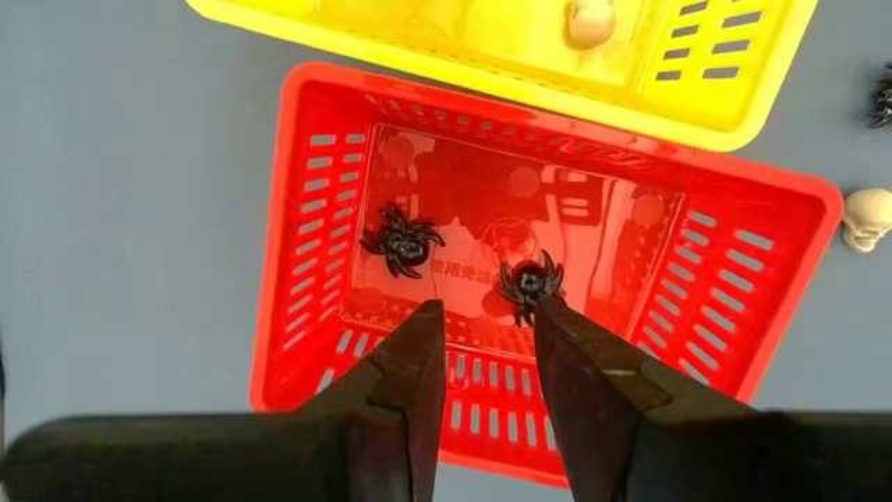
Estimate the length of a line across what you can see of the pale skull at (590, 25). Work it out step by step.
Real span: about 1.5 cm
Edge pixels: (566, 25), (613, 25)
Span in the image = 613 - 566 = 47 px
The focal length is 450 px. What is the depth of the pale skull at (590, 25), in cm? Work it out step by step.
Depth = focal length * real span / span in the image = 450 * 1.5 / 47 = 14.4 cm
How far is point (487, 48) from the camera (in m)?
0.165
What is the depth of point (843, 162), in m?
0.172
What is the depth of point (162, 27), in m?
0.176
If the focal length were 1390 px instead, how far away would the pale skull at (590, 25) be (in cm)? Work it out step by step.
Depth = focal length * real span / span in the image = 1390 * 1.5 / 47 = 44.4 cm
